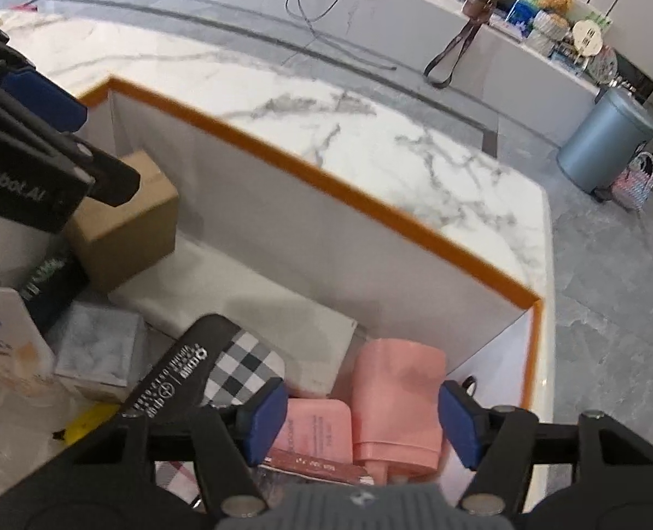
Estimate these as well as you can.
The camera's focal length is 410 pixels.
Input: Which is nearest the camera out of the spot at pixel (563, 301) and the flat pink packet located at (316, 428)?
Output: The flat pink packet located at (316, 428).
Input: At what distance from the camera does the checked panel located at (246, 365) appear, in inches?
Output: 7.7 in.
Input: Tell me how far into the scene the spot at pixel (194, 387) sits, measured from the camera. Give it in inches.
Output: 7.2 in.
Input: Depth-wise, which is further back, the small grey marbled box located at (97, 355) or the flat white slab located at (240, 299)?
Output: The flat white slab.
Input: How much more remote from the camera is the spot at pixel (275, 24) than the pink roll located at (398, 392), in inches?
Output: 49.2 in.
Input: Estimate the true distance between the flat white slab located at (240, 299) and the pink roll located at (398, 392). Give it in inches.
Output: 4.2 in.
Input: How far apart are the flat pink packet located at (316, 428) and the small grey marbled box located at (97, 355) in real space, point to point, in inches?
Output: 4.8 in.
